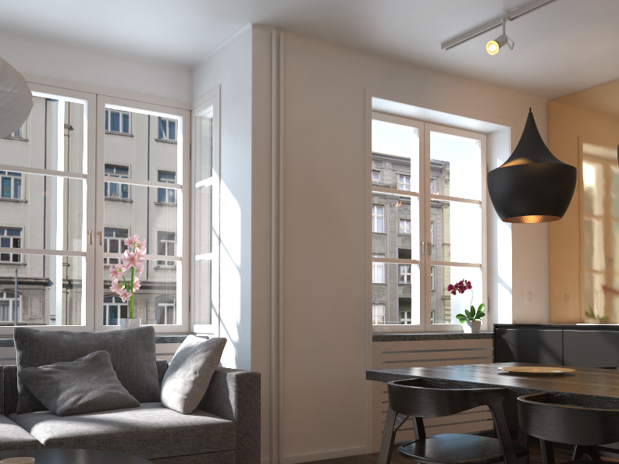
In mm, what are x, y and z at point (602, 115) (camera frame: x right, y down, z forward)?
(2316, -920, 5544)

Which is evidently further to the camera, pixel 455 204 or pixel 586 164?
pixel 455 204

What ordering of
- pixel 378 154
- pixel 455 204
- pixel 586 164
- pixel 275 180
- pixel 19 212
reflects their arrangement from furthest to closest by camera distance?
pixel 378 154, pixel 19 212, pixel 455 204, pixel 586 164, pixel 275 180

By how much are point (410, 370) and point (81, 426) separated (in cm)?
161

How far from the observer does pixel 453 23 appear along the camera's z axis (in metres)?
4.47

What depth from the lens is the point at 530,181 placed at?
3146 millimetres

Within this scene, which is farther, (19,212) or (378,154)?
(378,154)

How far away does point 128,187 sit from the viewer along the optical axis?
54.0 meters

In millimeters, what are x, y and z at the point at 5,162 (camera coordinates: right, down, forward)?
(-23548, -5327, 54485)

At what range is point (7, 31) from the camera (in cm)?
459

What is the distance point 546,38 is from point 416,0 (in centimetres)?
109

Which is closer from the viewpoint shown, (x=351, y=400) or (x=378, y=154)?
(x=351, y=400)

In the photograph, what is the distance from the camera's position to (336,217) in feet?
15.4

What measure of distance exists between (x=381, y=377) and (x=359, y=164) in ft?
6.40

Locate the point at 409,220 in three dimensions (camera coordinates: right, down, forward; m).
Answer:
(8.68, -0.98, 60.18)

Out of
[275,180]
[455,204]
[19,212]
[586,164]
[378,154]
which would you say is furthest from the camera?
[378,154]

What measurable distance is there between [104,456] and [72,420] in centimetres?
116

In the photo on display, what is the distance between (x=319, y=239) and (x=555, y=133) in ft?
8.37

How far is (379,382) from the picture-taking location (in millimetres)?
4743

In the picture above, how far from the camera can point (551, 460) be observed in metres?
2.45

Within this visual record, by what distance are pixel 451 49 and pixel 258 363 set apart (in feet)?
8.30

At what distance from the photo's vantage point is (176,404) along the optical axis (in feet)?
11.8

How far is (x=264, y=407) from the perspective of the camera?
425 cm
